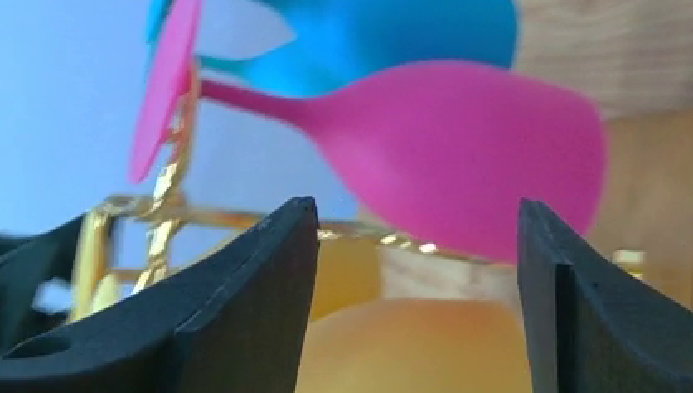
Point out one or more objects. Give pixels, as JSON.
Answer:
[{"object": "pink glass", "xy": [461, 155]}]

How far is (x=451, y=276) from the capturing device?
28.17 inches

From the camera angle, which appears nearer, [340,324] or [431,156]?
[431,156]

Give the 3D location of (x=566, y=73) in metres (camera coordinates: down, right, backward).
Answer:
(-0.104, 0.188, -0.583)

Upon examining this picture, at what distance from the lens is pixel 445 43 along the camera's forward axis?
33.3cm

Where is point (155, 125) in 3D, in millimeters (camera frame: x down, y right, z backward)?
(-23, -58, -228)

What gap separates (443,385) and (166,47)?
164mm

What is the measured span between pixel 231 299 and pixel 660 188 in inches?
16.27

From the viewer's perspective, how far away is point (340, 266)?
44.1 cm

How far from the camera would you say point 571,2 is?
0.587 m

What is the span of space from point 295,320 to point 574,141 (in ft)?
0.593

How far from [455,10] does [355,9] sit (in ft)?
0.158

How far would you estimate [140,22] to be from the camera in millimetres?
910

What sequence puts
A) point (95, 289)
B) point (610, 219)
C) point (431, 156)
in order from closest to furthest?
point (431, 156) → point (95, 289) → point (610, 219)

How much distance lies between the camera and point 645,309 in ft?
0.276

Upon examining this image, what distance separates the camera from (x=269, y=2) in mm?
346

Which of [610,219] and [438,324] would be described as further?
[610,219]

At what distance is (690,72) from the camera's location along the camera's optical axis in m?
0.453
